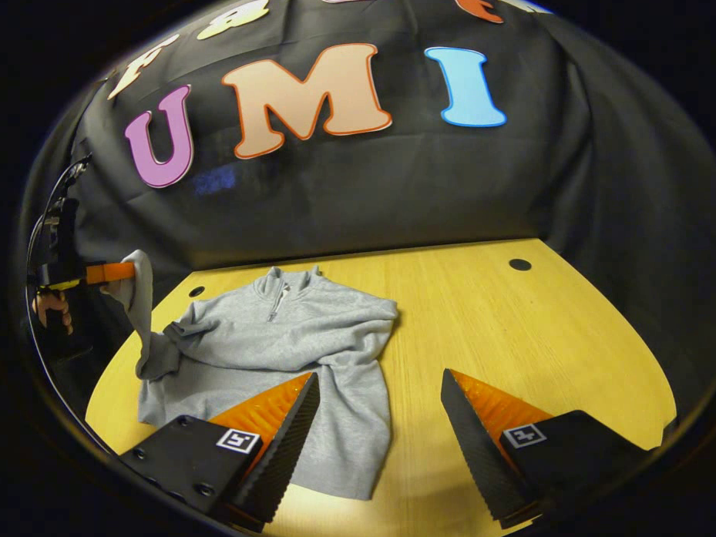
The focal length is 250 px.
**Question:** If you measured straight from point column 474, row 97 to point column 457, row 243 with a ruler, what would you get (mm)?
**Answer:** 462 millimeters.

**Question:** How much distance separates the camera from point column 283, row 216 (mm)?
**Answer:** 615 millimeters.

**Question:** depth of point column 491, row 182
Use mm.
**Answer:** 525 millimeters.

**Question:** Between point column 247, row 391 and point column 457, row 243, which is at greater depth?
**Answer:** Point column 457, row 243.

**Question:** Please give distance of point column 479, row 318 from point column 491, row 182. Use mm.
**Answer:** 397 millimeters.

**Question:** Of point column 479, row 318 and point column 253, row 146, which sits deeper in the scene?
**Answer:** Point column 253, row 146.

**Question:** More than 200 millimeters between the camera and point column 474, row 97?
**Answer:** Yes.

